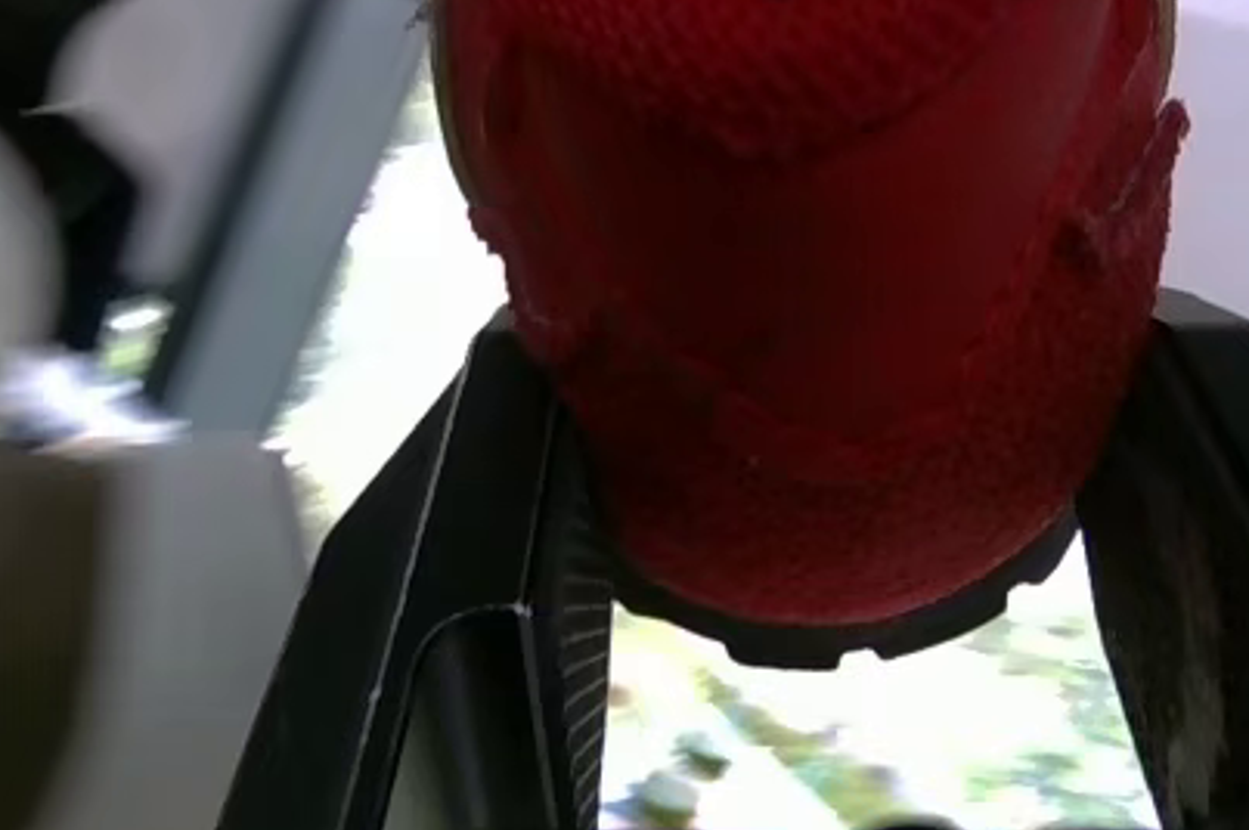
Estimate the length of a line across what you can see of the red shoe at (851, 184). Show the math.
Actual size: about 4.4 cm
Edges: (515, 311), (1166, 67)
Size in the image = sqrt((1166 - 515)^2 + (311 - 67)^2) = 695 px
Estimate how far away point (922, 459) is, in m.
0.076
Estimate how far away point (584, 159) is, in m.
0.067
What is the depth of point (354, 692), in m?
0.063
